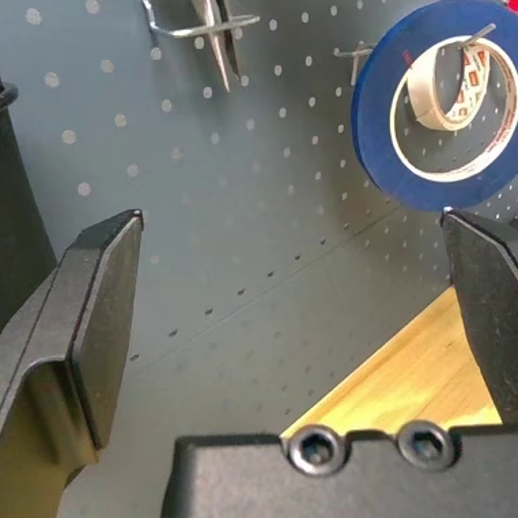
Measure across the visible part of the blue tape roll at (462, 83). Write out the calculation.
Physical size ≈ 13.0 cm
Edge pixels: (397, 199), (505, 9)
Size in the image = √((505 - 397)² + (199 - 9)²) = 219 px
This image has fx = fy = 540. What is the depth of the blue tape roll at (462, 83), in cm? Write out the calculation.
Depth = focal length × physical size / size in the image = 540 × 13.0 / 219 = 32.1 cm
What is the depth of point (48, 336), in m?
0.083
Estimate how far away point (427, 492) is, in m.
0.056
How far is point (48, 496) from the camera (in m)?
0.081
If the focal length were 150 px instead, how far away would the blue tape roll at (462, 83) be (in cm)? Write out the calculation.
Depth = focal length × physical size / size in the image = 150 × 13.0 / 219 = 8.9 cm
